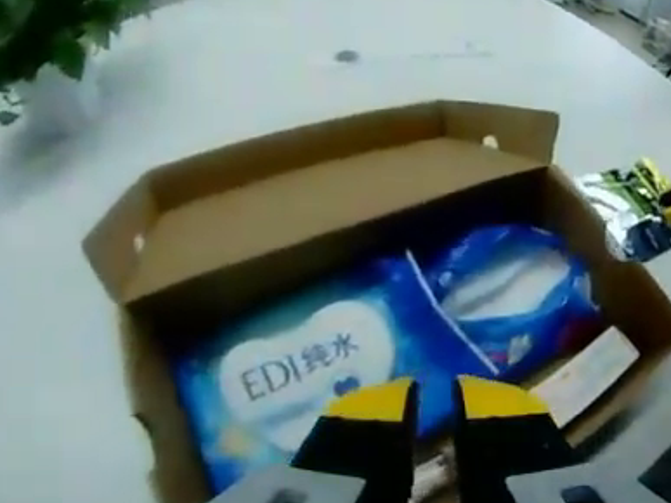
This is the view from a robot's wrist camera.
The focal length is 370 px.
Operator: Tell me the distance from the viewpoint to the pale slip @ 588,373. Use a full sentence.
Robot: The camera sees the pale slip @ 588,373 at a depth of 15.8 centimetres.
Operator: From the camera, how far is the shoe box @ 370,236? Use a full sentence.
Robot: The estimated depth of the shoe box @ 370,236 from the camera is 21.3 centimetres.
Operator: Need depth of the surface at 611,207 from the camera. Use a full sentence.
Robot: The z-distance from the camera to the surface at 611,207 is 29.8 centimetres.
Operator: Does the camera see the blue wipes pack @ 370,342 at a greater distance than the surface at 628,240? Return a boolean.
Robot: false
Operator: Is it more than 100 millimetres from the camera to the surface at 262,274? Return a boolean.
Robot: true
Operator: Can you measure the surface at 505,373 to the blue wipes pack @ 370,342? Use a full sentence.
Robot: Going straight from the surface at 505,373 to the blue wipes pack @ 370,342 covers 8.1 centimetres.
